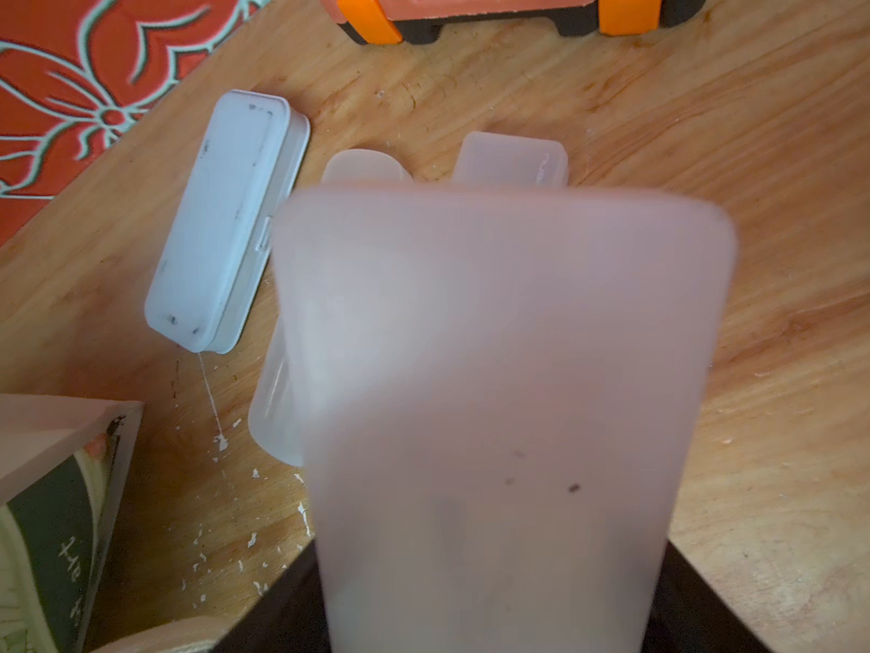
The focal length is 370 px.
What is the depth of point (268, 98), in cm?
30.1
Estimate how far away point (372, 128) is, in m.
0.297
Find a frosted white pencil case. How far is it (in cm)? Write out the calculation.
Pixel: (256, 139)
Edges: (182, 346), (271, 95)
Size in the image = sqrt((271 - 182)^2 + (346 - 95)^2) = 266 px
Real size: about 20.2 cm
Depth = focal length * real size / size in the image = 370 * 20.2 / 266 = 28.1 cm
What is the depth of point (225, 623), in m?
0.213
